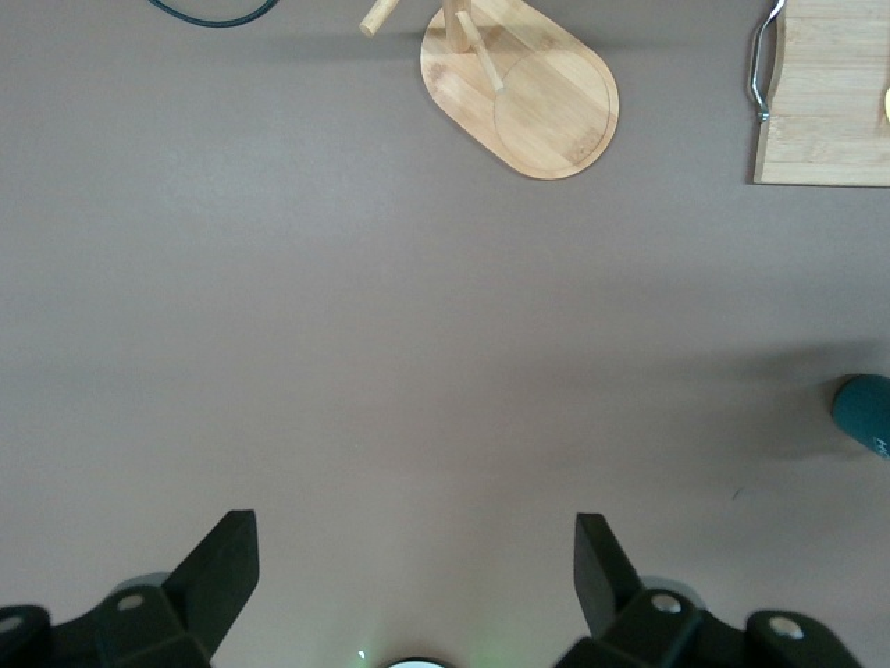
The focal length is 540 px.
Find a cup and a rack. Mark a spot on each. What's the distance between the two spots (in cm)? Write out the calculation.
Cup: pixel (865, 414), depth ≈ 56.3 cm
Rack: pixel (543, 105), depth ≈ 55.4 cm
Offset across the image ≈ 46.9 cm
Depth offset = 56.3 - 55.4 = 0.9 cm
Distance = √(offset across the image² + depth offset²) = √(46.9² + 0.9²) = 46.9 cm
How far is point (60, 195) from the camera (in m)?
0.597
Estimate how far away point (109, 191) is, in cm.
59.5
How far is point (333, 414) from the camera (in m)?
0.640
